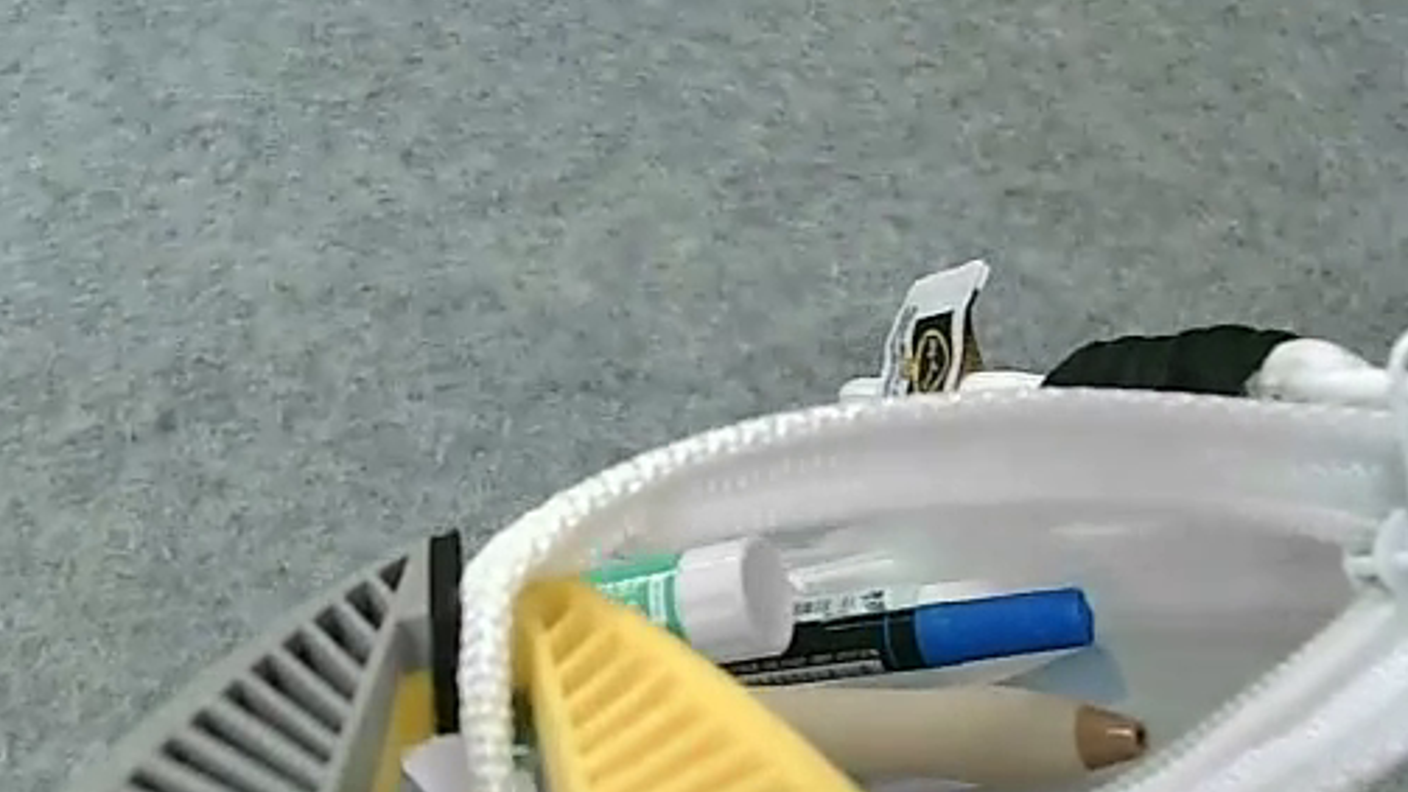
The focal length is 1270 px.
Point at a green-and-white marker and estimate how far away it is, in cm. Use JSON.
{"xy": [684, 591], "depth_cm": 14.4}
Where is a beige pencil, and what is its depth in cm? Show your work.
Position in the image: (978, 740)
Endpoints: (944, 687), (944, 779)
Apparent size = 779 - 687 = 92 px
Physical size ≈ 1.0 cm
Distance = focal length × physical size / apparent size = 1270 × 1.0 / 92 = 13.8 cm
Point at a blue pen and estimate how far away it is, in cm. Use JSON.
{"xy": [947, 625], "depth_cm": 15.4}
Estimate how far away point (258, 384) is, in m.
0.36
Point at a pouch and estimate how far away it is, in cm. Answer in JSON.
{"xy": [919, 446], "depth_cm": 14.2}
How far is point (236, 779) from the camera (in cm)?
9.6
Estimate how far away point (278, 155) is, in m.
0.41
